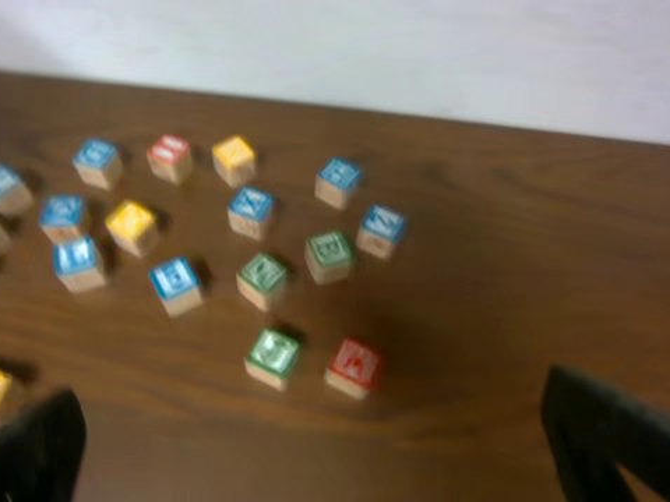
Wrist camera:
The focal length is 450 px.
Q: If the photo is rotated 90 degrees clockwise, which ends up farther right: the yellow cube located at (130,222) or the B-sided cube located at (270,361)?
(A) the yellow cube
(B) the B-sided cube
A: A
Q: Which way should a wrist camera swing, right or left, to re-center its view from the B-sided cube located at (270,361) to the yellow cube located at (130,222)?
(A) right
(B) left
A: B
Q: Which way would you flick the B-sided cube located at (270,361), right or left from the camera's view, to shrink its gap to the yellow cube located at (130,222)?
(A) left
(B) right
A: A
